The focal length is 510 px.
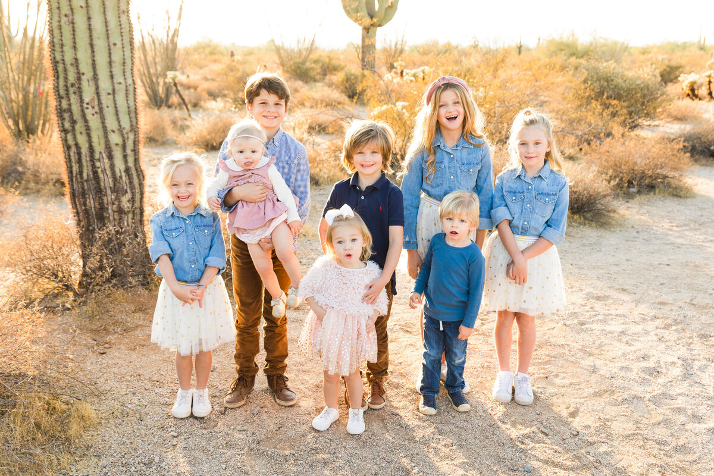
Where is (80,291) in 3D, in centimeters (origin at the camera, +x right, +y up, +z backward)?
(-226, -44, -417)

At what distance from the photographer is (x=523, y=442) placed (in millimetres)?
2729

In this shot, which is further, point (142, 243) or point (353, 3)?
point (353, 3)

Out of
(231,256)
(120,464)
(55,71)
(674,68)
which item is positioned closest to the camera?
(120,464)

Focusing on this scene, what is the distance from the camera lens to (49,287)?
4.27m

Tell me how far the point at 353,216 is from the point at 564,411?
175 centimetres

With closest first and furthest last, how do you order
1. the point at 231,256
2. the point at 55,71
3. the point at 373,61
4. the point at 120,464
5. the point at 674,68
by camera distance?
the point at 120,464 < the point at 231,256 < the point at 55,71 < the point at 373,61 < the point at 674,68

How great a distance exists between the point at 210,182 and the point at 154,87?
12.9 meters

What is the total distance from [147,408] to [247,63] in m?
19.9

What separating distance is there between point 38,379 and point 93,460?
1.99ft

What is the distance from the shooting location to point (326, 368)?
8.74ft

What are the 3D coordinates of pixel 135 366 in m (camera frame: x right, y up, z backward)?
(-1.48, -0.86, -3.40)

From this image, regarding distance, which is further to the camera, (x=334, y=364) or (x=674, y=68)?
(x=674, y=68)

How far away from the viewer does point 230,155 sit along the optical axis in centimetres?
279

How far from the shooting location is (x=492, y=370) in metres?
3.51

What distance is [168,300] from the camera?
108 inches

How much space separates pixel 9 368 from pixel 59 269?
1795 mm

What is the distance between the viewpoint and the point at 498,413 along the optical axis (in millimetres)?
2994

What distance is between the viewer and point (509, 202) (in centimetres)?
299

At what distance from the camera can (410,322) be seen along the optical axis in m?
4.32

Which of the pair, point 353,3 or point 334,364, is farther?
point 353,3

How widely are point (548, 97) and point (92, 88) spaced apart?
8.85m

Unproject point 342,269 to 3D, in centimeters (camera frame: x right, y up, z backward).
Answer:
(-7, -16, -260)
